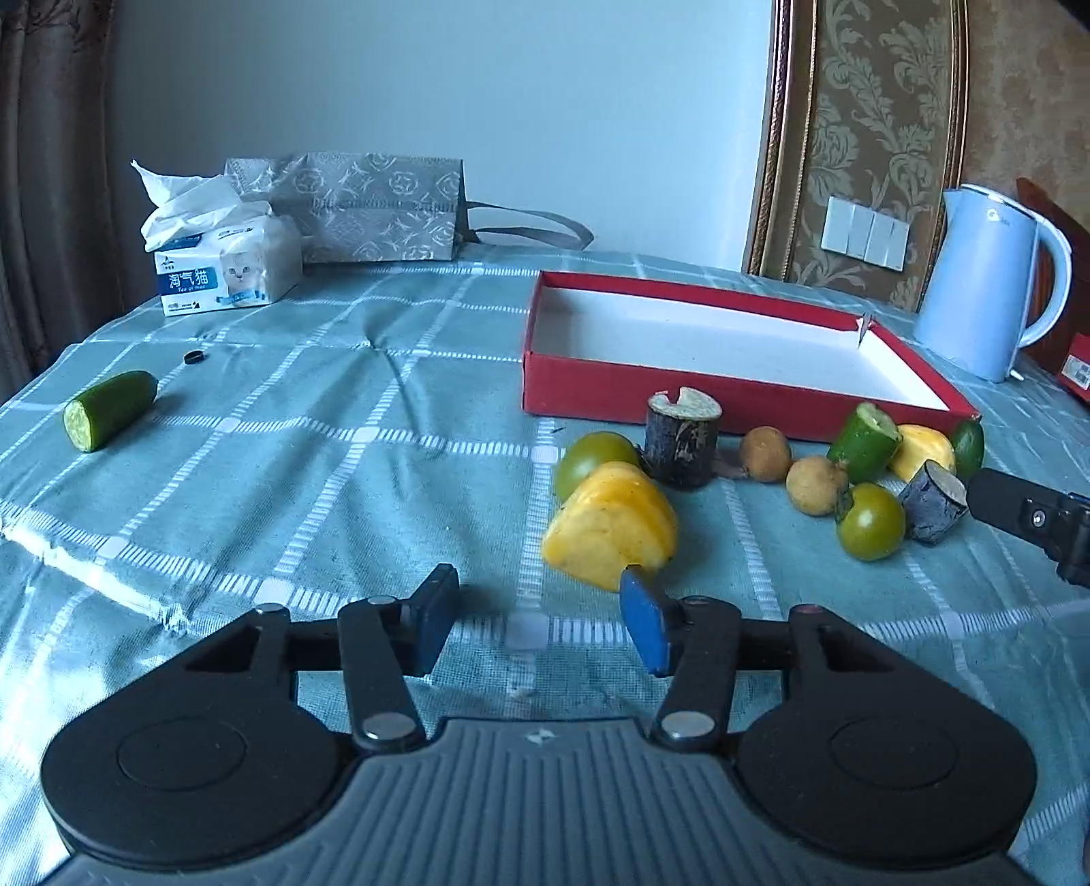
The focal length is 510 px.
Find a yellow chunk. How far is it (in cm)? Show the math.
Pixel: (614, 521)
Endpoints: (576, 579), (655, 485)
Size in the image = √((655 − 576)² + (579 − 485)²) = 123 px
Physical size ≈ 4.2 cm
Depth = focal length × physical size / size in the image = 510 × 4.2 / 123 = 17.4 cm
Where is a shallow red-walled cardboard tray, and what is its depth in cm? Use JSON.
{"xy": [607, 343], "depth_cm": 36.1}
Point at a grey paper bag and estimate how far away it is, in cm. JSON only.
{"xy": [357, 207], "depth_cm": 48.7}
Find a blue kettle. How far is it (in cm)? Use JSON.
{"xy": [959, 321], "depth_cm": 44.9}
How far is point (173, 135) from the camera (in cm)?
65.0
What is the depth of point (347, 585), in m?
0.17
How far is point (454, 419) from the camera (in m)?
0.27
